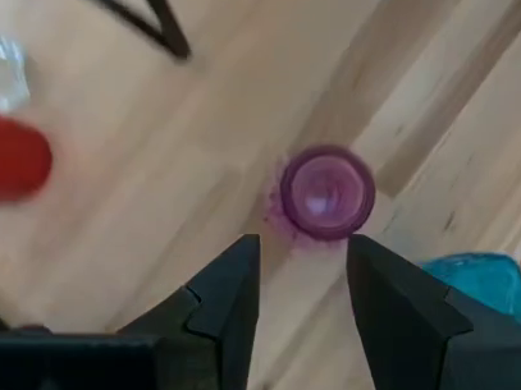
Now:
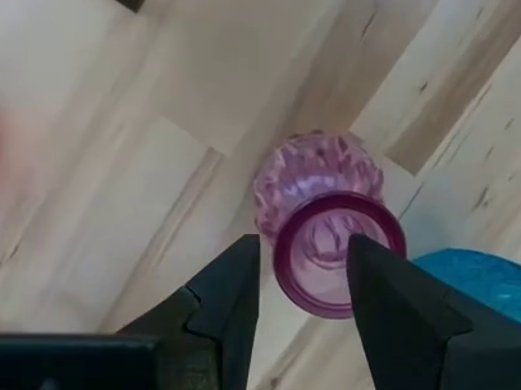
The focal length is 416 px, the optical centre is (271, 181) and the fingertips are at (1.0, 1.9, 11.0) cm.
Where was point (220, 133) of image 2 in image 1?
[237, 156]
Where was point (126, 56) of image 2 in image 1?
[169, 95]
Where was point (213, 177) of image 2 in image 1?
[227, 191]
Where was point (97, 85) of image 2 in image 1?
[144, 114]
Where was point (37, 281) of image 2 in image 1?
[64, 274]
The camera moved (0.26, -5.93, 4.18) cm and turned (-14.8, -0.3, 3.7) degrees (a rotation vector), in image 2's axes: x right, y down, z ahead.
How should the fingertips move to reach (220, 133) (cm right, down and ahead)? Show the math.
Same point in image 1: (237, 156)
Lens distortion: small
Without the rotation = (237, 156) rotated by (14.8, 0.3, -3.7) degrees = (232, 46)
Shift in y = 46 − 133 = -87 px
Pixels from centre = 46 − 181 = -135 px
Depth = (focal length × move down − pixels from centre × move ahead) / shift = (416 × (-5.93) − (-135) × 4.18) / (-87) = (-2466.88 − (-564.3)) / (-87) = -1902.58 / (-87) = 21.9 cm
Right of the camera = (x − centre x) × depth / focal length = (220 − 271) × 21.9 / 416 = -2.7 cm
Down from the camera = (y − centre y) × depth / focal length = (133 − 181) × 21.9 / 416 = -2.5 cm
From the fingertips = (right, down, depth) − fingertips = (-2.7, -2.5, 21.9) − (1.0, 1.9, 11.0) = (-3.7, -4.4, 10.9) cm
Is that point where the fingertips would close? no
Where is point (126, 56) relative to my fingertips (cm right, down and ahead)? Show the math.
Same point in image 1: (169, 95)
Lens distortion: small
Without the rotation = (169, 95) rotated by (14.8, 0.3, -3.7) degrees = (153, -18)
Shift in y = -18 − 56 = -74 px
Pixels from centre = -18 − 181 = -199 px
Depth = (focal length × move down − pixels from centre × move ahead) / shift = (416 × (-5.93) − (-199) × 4.18) / (-74) = (-2466.88 − (-831.82)) / (-74) = -1635.06 / (-74) = 22.1 cm
Right of the camera = (x − centre x) × depth / focal length = (126 − 271) × 22.1 / 416 = -7.7 cm
Down from the camera = (y − centre y) × depth / focal length = (56 − 181) × 22.1 / 416 = -6.6 cm
From the fingertips = (right, down, depth) − fingertips = (-7.7, -6.6, 22.1) − (1.0, 1.9, 11.0) = (-8.7, -8.5, 11.1) cm
Is that point where the fingertips would close? no
